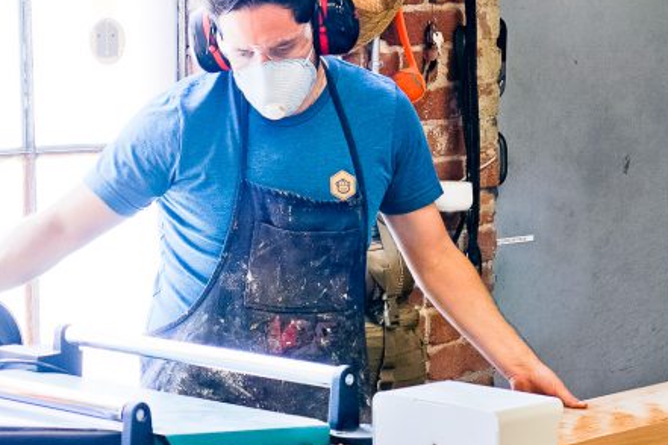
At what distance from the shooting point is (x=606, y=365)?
163 inches

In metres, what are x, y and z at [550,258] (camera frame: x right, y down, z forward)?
(0.49, 0.08, 3.99)

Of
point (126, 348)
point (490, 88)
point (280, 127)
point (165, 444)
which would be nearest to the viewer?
point (165, 444)

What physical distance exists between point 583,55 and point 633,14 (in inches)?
7.7

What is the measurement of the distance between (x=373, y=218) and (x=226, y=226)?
0.25 meters

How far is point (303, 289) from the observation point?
2.84 meters

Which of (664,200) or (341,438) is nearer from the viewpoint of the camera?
(341,438)

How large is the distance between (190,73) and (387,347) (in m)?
0.64

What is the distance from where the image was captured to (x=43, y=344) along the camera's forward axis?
3.19 metres

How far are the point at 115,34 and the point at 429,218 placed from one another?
28.1 inches

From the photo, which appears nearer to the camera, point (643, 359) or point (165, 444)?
point (165, 444)

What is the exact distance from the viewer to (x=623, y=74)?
13.5ft

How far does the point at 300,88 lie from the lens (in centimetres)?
276

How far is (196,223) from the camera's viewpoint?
113 inches

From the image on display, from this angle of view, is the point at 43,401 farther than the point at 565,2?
No

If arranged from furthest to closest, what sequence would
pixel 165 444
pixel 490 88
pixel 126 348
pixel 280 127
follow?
pixel 490 88
pixel 280 127
pixel 126 348
pixel 165 444

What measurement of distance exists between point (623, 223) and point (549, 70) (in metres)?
0.45

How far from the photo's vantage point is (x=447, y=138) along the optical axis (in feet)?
11.8

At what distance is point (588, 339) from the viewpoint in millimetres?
4094

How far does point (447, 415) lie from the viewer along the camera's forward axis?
1.79 m

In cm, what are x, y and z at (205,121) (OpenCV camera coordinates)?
(-21, -16, 283)

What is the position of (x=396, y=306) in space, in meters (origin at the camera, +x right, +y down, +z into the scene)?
(0.12, 0.16, 3.35)

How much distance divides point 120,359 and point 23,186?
409mm
